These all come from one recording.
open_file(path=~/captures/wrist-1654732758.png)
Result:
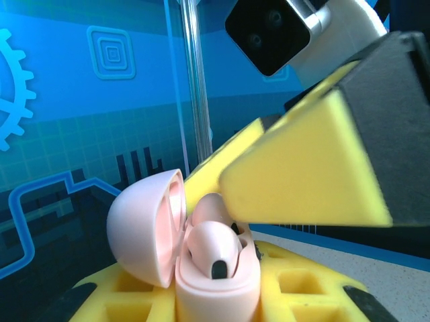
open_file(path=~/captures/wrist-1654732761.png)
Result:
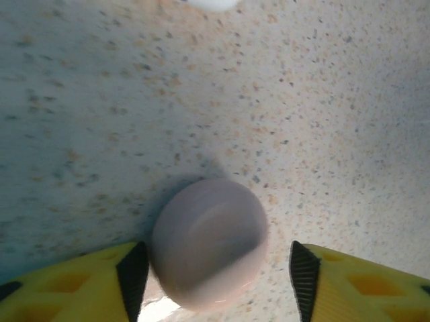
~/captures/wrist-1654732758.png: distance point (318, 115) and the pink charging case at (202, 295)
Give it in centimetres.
4.7 cm
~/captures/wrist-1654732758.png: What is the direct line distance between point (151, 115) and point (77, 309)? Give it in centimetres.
70.5 cm
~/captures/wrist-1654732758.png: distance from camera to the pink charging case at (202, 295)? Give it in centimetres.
5.3 cm
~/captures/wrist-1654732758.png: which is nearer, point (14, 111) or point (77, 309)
point (77, 309)
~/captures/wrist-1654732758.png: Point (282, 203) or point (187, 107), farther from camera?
point (187, 107)
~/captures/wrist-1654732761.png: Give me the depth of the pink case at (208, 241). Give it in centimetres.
9.1 cm
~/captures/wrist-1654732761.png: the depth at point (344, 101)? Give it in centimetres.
17.2 cm
